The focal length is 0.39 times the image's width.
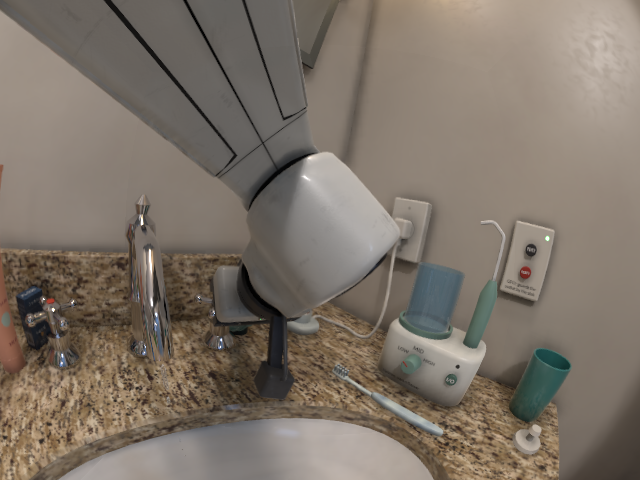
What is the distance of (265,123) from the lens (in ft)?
0.297

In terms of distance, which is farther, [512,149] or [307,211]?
[512,149]

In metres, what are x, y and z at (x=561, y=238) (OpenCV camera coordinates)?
(0.377, -0.002, 0.257)

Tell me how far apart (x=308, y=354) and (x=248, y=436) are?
0.160 metres

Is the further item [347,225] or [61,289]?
[61,289]

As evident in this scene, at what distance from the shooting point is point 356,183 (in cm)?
13.9

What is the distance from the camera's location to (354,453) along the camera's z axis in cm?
24.3

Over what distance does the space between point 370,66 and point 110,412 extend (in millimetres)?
802

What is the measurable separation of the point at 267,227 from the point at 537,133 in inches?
17.87

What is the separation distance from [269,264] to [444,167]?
0.390 metres

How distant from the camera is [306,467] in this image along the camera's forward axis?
0.777ft

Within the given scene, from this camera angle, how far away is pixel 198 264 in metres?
0.366

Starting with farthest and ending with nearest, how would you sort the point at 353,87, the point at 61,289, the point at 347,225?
the point at 353,87, the point at 61,289, the point at 347,225

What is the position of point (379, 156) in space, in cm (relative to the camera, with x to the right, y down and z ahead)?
(12.9, -18.2, 50.9)

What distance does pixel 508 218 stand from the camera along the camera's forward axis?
0.325m

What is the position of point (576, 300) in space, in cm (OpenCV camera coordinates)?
(40.0, 9.4, 23.0)

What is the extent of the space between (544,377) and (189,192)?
58.5cm

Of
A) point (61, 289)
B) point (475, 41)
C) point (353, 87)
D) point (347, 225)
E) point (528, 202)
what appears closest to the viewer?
point (347, 225)

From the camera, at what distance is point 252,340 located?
366 millimetres

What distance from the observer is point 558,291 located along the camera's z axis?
25.6cm

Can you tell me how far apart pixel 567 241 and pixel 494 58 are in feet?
1.200

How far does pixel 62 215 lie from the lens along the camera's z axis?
0.210 meters
